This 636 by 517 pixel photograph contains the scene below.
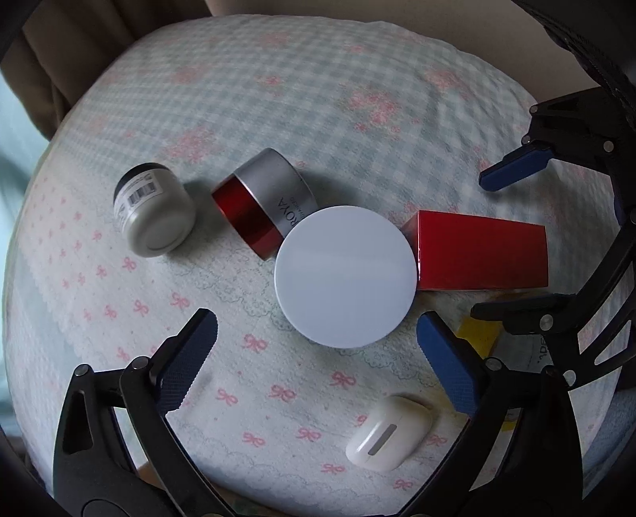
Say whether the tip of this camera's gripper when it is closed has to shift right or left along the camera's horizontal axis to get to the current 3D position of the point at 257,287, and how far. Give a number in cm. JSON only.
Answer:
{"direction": "left", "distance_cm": 3.9}

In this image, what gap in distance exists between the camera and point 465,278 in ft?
0.37

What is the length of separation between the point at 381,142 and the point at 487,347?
15.8 cm

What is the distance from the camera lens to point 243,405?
133mm

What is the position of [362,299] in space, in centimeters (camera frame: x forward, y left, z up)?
(11.0, -2.0, -2.6)

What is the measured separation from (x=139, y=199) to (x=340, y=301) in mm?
128

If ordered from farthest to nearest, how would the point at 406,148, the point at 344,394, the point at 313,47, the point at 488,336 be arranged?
the point at 313,47, the point at 406,148, the point at 344,394, the point at 488,336

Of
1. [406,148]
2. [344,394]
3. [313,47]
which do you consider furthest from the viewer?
[313,47]

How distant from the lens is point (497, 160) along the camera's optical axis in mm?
162

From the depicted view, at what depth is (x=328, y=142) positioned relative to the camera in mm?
171

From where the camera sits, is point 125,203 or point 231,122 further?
point 231,122

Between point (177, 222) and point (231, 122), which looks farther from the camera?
point (231, 122)

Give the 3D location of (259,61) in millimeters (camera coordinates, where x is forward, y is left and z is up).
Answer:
(198, 62, 190)

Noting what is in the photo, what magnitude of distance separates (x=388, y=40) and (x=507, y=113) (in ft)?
0.52

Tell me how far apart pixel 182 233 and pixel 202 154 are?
7.0 cm

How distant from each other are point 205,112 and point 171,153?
49 millimetres

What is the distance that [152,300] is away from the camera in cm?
14.9

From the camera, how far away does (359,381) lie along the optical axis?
13.7 cm

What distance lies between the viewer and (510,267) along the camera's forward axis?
111 millimetres

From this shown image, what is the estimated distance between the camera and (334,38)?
0.21 metres

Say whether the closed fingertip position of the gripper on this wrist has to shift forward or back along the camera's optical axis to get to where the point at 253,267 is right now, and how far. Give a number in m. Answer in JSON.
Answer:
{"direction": "forward", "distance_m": 0.024}

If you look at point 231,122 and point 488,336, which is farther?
point 231,122

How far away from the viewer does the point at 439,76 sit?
0.607ft

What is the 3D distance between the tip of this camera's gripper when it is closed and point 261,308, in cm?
4.1

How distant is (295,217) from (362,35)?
25.6 centimetres

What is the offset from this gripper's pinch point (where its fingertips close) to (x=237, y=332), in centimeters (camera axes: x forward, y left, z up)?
(1.4, 5.2, -2.2)

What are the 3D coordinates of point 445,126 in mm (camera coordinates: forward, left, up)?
(171, -107, 99)
